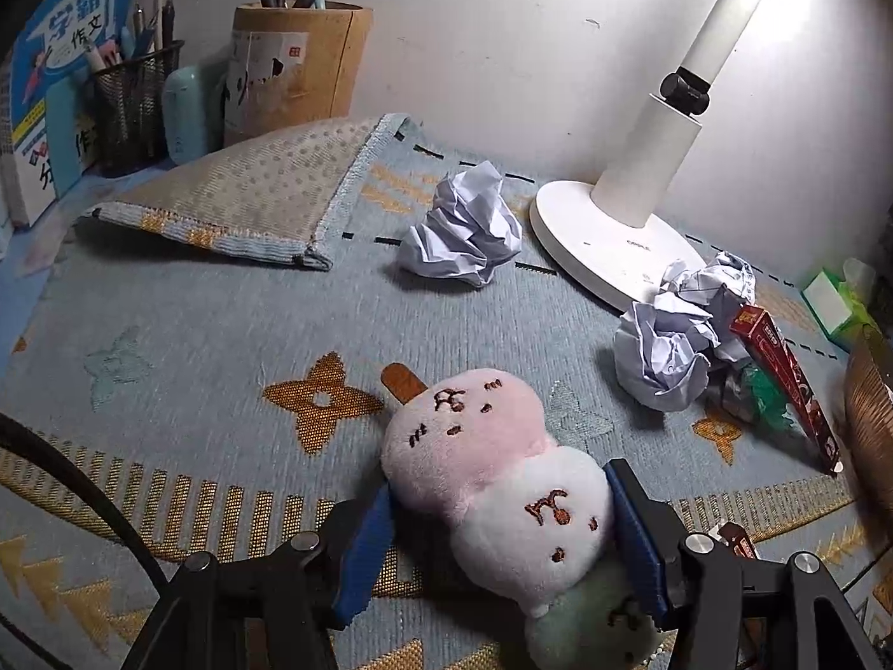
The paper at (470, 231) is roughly 5 centimeters across.
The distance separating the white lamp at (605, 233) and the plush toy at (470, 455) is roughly 21 centimeters.
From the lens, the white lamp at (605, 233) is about 25 centimeters away.
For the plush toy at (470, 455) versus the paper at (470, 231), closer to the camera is the plush toy.
